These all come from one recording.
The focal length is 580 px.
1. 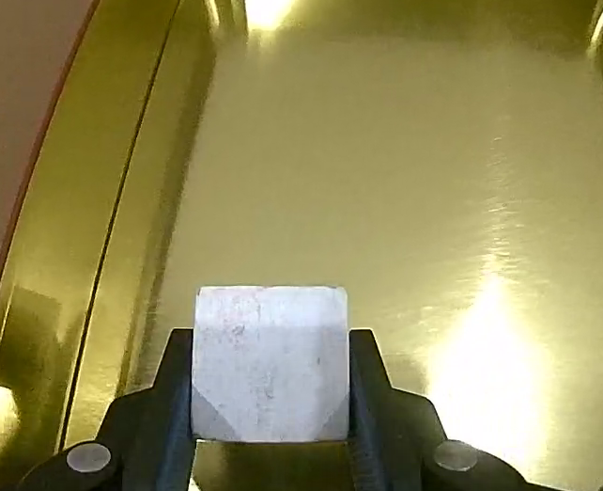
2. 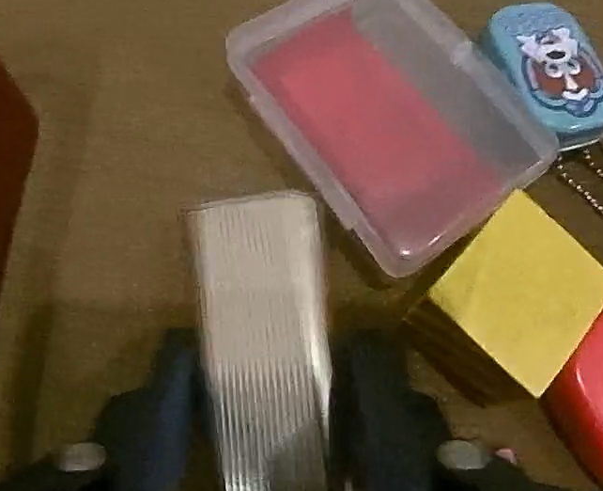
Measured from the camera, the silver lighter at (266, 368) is 10.8 cm away.
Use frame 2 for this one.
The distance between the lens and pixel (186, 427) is 9.8 cm.
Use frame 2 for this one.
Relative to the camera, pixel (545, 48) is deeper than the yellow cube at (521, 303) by 2.9 cm.
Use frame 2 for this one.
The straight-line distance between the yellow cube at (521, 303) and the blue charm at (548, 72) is 6.3 cm.
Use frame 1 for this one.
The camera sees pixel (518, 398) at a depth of 14.0 cm.
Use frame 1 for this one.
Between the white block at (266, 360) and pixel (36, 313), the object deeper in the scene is pixel (36, 313).
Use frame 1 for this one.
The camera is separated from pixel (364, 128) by 17.0 cm.
